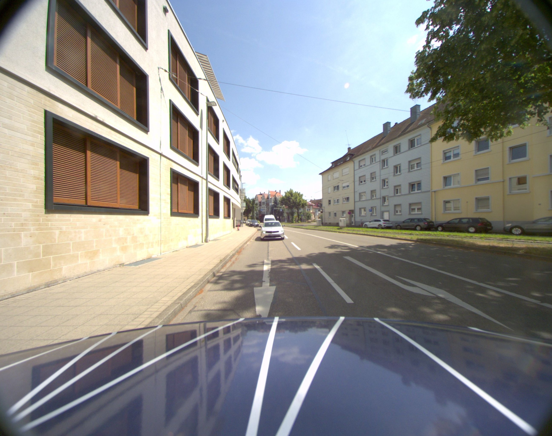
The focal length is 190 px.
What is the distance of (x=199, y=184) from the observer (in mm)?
11483

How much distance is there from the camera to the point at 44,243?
4025 mm

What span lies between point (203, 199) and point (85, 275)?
779 centimetres

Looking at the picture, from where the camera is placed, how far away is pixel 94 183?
5.27 meters

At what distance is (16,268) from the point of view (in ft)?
11.9

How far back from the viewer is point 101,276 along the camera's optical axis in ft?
17.2

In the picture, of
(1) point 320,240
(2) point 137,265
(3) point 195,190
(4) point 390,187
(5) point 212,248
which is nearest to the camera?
(2) point 137,265

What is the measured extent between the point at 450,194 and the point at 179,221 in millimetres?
28543

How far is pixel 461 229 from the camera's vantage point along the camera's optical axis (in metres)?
18.1

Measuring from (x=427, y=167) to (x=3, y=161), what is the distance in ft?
109

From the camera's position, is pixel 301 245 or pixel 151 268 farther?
pixel 301 245

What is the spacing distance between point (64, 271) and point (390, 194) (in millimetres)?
35059

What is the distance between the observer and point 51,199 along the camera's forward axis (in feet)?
14.2

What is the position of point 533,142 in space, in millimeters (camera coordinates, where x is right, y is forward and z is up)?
(22078, 16705, 6724)

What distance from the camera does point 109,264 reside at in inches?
215

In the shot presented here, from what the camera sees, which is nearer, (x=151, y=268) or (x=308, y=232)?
(x=151, y=268)

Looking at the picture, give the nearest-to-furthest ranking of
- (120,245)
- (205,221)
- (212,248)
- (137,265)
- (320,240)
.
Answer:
(120,245), (137,265), (212,248), (205,221), (320,240)

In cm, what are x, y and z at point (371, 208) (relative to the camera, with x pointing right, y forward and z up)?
(1553, 3188, 187)

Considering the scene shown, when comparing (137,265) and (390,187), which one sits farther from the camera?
(390,187)

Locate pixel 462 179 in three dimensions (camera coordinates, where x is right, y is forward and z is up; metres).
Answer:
(20.63, 21.62, 4.50)

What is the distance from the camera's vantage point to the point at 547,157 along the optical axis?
1602 cm

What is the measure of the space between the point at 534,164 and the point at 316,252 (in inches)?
886

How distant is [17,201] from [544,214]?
29949mm
